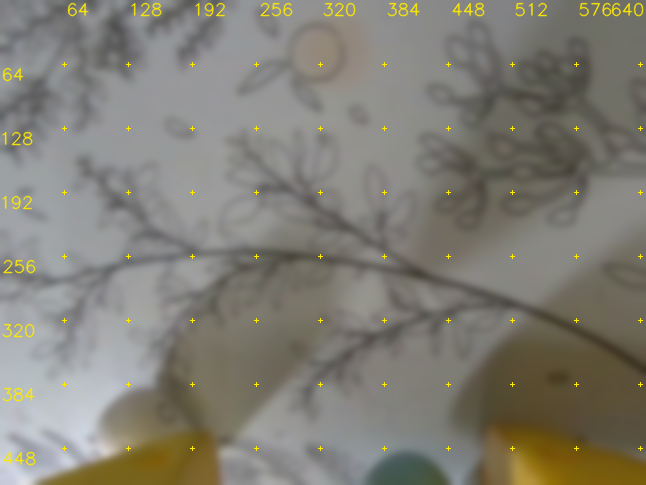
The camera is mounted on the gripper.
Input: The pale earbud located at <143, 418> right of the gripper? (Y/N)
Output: N.
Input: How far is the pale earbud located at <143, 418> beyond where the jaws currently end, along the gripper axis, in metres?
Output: 0.010
